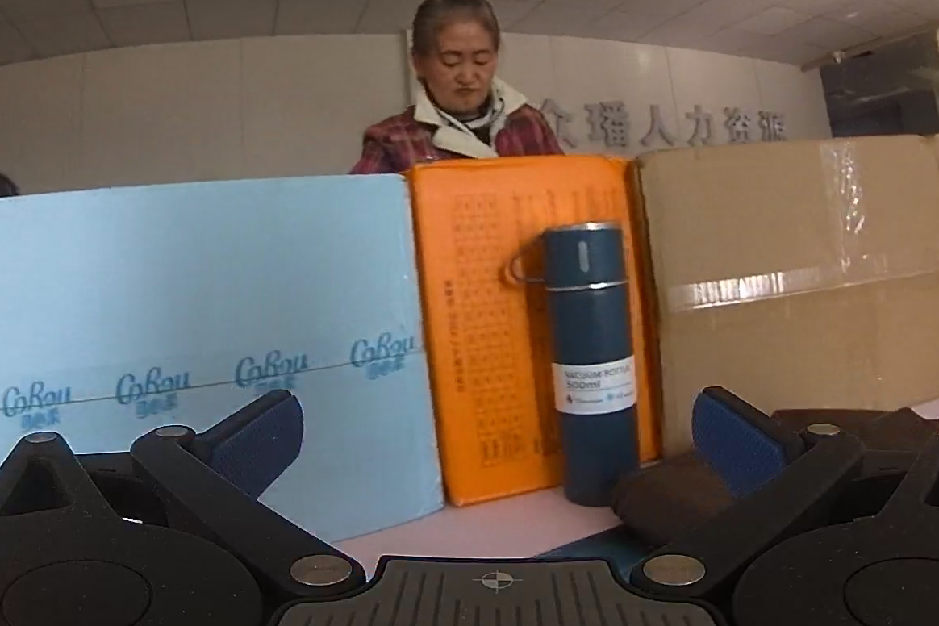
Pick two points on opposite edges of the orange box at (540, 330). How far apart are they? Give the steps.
True span ~ 28.4 cm
Edges: (518, 156), (560, 476)
Apparent span = sqrt((560 - 518)**2 + (476 - 156)**2) = 323 px
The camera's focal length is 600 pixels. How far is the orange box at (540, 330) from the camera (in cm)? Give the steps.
Depth = focal length * true span / apparent span = 600 * 28.4 / 323 = 52.8 cm
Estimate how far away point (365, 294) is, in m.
0.450
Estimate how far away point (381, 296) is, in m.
0.458
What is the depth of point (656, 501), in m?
0.367
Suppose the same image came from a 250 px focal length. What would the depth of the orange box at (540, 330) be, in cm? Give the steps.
Depth = focal length * true span / apparent span = 250 * 28.4 / 323 = 22.0 cm
